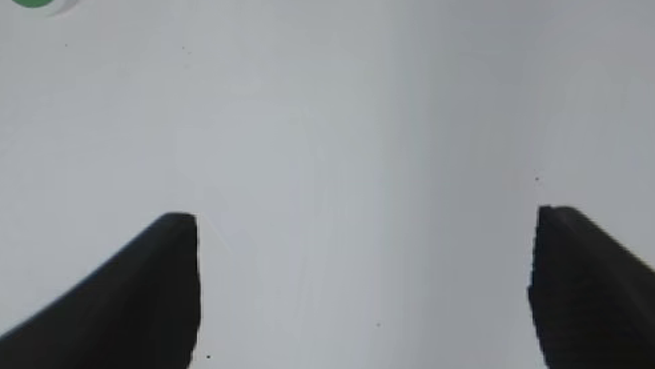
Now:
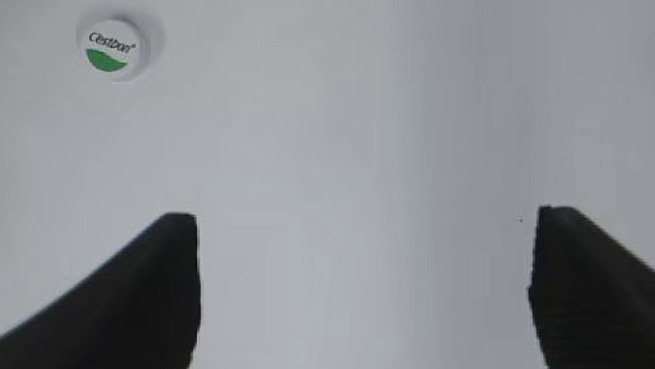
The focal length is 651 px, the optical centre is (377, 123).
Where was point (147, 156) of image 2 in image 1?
[94, 108]
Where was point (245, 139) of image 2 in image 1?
[213, 89]
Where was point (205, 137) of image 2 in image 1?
[164, 87]
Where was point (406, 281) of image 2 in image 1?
[404, 250]
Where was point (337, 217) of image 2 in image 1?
[326, 181]
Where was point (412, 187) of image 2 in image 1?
[414, 147]
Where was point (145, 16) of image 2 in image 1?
out of view
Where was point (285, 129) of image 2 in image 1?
[262, 79]
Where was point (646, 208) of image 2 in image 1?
out of view
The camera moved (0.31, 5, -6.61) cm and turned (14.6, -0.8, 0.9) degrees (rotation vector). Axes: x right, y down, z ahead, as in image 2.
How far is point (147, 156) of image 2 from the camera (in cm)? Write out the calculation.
Same point in image 1: (94, 108)
Lens distortion: small
Corrected for the turn = (94, 108) rotated by (-14.6, 0.8, -0.9) degrees = (98, 281)
Disparity in y = 281 - 156 = 125 px
Pixels from centre = 281 - 123 = 158 px
Depth = (focal length * move down - pixels from centre * move ahead) / disparity = (651 * 5 - 158 * (-6.61)) / 125 = (3255 - (-1044.38)) / 125 = 4299.38 / 125 = 34.4 cm
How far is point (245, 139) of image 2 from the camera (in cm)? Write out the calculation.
Same point in image 1: (213, 89)
Lens distortion: small
Corrected for the turn = (213, 89) rotated by (-14.6, 0.8, -0.9) degrees = (220, 259)
Disparity in y = 259 - 139 = 120 px
Pixels from centre = 259 - 123 = 136 px
Depth = (focal length * move down - pixels from centre * move ahead) / disparity = (651 * 5 - 136 * (-6.61)) / 120 = (3255 - (-898.96)) / 120 = 4153.96 / 120 = 34.6 cm
